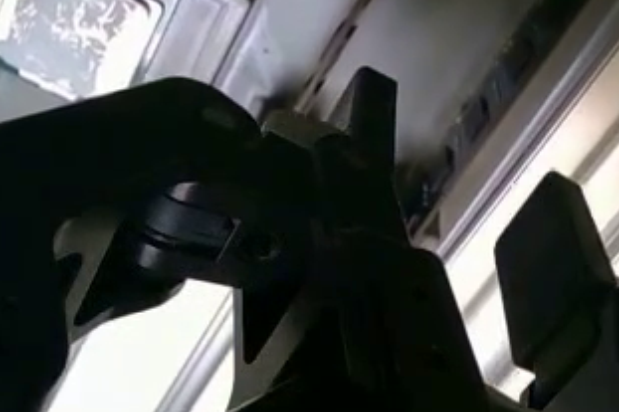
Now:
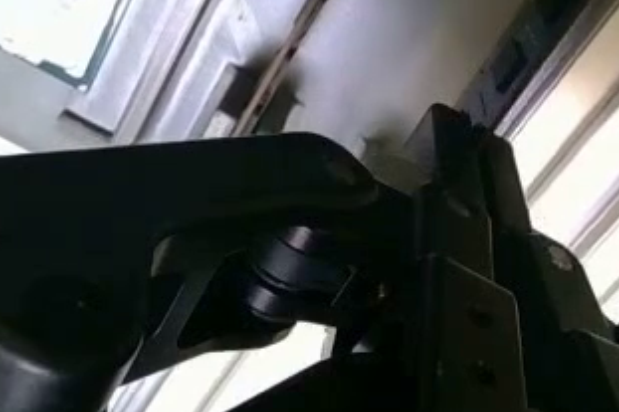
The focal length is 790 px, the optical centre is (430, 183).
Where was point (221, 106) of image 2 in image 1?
hidden
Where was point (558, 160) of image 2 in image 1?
[576, 179]
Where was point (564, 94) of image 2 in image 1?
[581, 116]
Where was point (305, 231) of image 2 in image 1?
moved
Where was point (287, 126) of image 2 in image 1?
hidden
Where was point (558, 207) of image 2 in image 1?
hidden
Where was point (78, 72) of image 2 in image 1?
hidden
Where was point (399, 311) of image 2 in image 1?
on the gripper
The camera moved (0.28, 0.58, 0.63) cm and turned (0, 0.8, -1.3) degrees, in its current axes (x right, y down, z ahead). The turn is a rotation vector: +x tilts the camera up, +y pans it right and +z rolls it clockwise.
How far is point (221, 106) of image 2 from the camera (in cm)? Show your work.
Same point in image 1: hidden, so can't triangulate
Depth ~ 18.0 cm
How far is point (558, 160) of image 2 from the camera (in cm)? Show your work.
Same point in image 1: (576, 179)
Lens distortion: small
Corrected for the turn = (576, 179) rotated by (0, -0.8, 1.3) degrees = (565, 182)
Disparity in y = 182 - 160 = 22 px
Pixels from centre = 182 - 183 = -1 px
Depth = (focal length * move down - pixels from centre * move ahead) / disparity = (790 * 0.58 - (-1) * 0.63) / 22 = (458.2 - (-0.63)) / 22 = 458.83 / 22 = 20.9 cm
